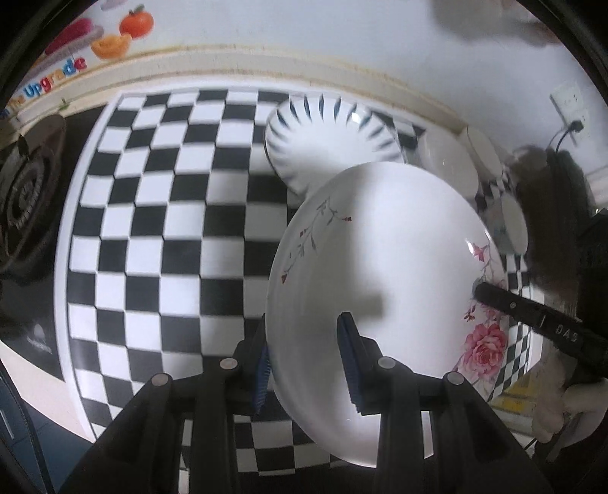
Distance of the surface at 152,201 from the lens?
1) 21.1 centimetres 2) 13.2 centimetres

1

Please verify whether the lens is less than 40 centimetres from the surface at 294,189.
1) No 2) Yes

2

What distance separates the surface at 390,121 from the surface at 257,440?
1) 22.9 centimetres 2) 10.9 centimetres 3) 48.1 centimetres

3

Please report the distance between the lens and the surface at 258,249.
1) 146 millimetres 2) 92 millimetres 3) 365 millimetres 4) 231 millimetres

4

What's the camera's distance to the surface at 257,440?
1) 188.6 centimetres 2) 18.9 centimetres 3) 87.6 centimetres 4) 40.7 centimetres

2

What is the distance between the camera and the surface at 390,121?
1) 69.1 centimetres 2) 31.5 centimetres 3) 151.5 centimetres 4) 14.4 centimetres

2

